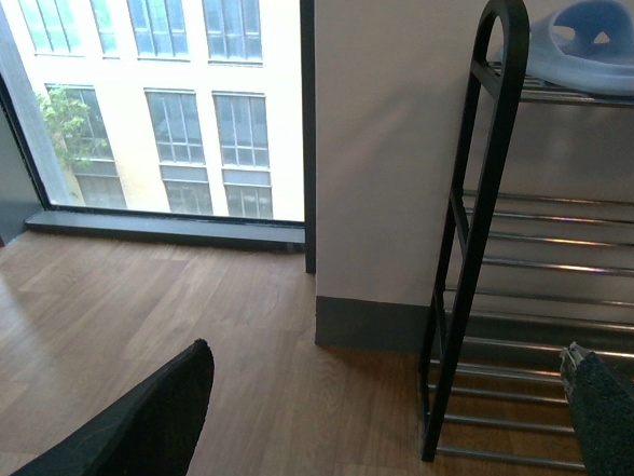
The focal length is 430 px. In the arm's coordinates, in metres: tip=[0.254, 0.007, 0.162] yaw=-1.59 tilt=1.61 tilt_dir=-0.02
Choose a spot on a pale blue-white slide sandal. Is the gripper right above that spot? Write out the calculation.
Pale blue-white slide sandal: at (554, 51)
Where the gripper would land: below the image
Gap right in the image ~ 0.179 m
Gap up in the image ~ 0.347 m
Image right, in the arm's axes = (cos(yaw), sin(yaw)) = (cos(-1.59), sin(-1.59)) = (-0.019, -1.000)
Image up, in the arm's axes = (-sin(yaw), cos(yaw)) = (1.000, -0.019)
Move = gap right * image right + gap up * image up = 0.179 * (-0.019, -1.000) + 0.347 * (1.000, -0.019) = (0.344, -0.186) m
Target = tip + move = (0.254, 0.007) + (0.344, -0.186) = (0.598, -0.179) m
Distance to move = sqrt(0.344**2 + (-0.186)**2) = 0.391 m
Lined up (within 0.02 m)? 0.391 >= 0.02, so no
